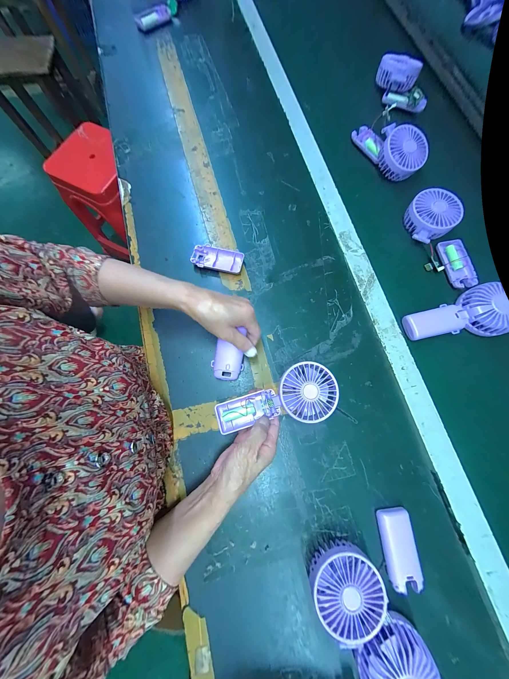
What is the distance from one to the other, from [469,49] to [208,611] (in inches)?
55.67

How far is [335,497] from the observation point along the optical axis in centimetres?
33.3

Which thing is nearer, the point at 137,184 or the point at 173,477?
the point at 173,477

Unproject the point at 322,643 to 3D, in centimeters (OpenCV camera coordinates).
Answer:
(8.9, 39.8, 29.2)

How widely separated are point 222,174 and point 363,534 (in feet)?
2.296

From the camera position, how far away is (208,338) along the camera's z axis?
392 mm

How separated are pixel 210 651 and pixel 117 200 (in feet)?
4.091

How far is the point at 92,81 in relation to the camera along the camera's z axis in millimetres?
1604

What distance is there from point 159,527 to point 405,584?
0.333 metres

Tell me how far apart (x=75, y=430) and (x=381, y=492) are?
403 mm

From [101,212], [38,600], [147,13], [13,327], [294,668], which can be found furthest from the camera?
[101,212]

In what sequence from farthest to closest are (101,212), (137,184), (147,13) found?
(101,212), (147,13), (137,184)

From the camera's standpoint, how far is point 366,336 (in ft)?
1.284

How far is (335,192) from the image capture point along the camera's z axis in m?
0.463

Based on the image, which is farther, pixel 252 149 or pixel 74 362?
pixel 252 149

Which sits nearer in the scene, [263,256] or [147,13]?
[263,256]

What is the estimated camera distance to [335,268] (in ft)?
1.396

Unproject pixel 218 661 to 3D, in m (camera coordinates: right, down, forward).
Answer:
(-0.046, 0.414, 0.287)

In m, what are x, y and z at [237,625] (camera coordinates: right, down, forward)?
(-0.023, 0.378, 0.296)

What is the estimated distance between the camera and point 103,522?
0.194 m

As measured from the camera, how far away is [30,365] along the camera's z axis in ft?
0.589

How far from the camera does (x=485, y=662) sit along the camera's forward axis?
0.946ft

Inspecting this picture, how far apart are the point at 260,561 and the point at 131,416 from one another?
27.4 centimetres
